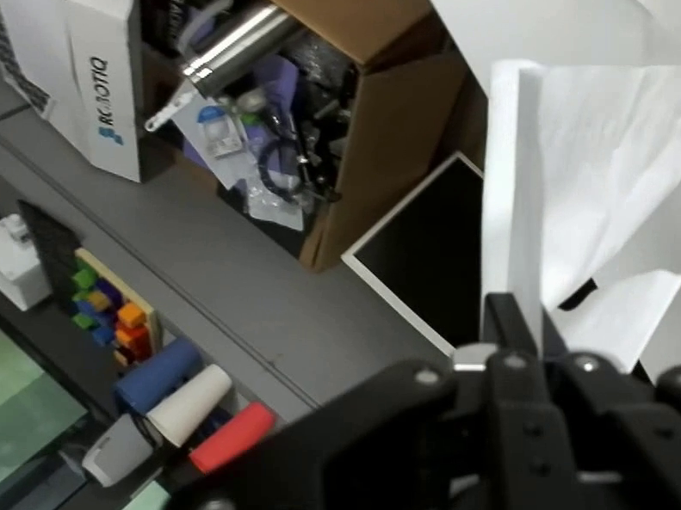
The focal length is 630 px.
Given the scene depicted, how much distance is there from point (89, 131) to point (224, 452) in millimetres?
716

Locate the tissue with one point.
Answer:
(513,178)

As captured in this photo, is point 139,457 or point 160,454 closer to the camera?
point 139,457

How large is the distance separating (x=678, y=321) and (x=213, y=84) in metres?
0.806

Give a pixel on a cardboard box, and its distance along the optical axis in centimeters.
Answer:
(381,118), 109.2 centimeters

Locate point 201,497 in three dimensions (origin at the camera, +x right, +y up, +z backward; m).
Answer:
(-0.019, -0.034, -0.090)

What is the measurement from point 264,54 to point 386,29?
0.759ft

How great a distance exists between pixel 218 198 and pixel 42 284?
496 mm

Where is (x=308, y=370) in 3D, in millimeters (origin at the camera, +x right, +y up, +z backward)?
(-61, -229, -1261)

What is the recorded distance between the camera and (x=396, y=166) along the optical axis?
1.258 metres

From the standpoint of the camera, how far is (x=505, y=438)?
0.093m

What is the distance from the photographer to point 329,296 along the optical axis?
136.0 centimetres

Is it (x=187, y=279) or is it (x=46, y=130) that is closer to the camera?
(x=187, y=279)

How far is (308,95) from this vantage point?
46.66 inches

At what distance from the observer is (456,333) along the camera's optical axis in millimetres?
1176

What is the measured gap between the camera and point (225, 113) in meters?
1.263

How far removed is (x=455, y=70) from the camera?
116.2cm

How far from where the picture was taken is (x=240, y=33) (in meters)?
1.065
